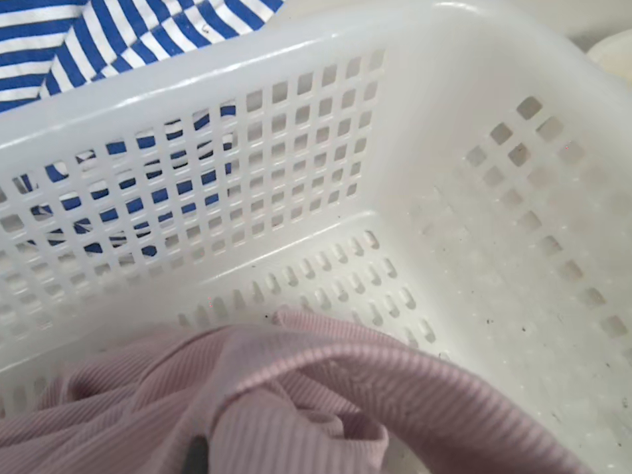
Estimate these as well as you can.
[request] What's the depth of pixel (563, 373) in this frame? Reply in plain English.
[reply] Pixel (563, 373) sits about 20.7 cm away.
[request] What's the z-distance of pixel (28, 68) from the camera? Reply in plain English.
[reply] Pixel (28, 68) sits about 15.9 cm away.
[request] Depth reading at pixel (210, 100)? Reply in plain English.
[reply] About 14.7 cm.
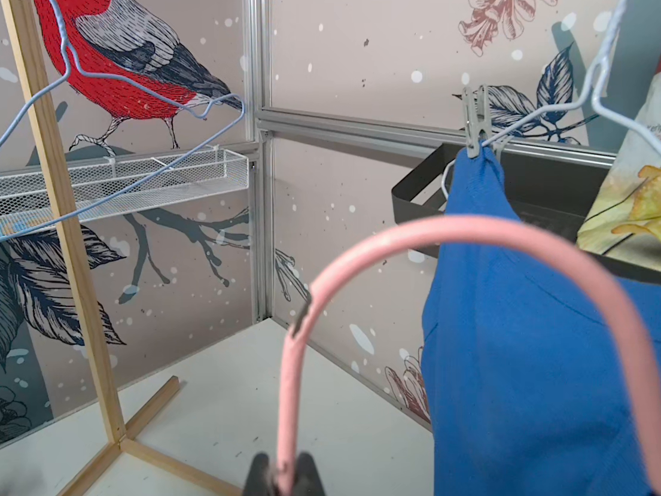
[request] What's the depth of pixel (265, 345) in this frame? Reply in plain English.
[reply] Pixel (265, 345) sits about 81.7 cm away.
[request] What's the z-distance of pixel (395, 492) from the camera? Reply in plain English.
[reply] Pixel (395, 492) sits about 56.2 cm away.
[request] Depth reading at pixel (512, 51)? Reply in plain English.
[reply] About 51.1 cm.
